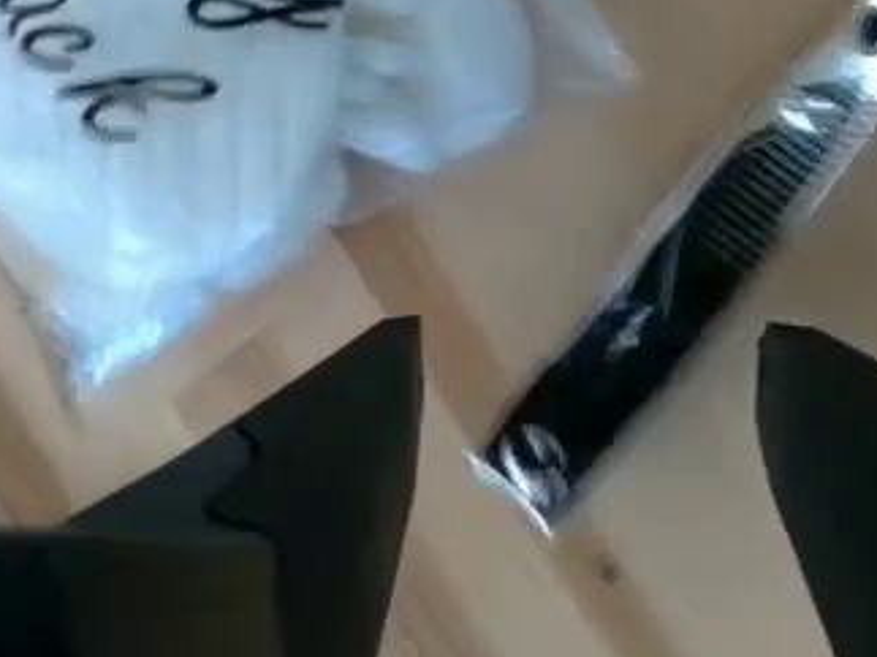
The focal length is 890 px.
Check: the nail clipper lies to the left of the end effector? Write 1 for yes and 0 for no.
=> 0
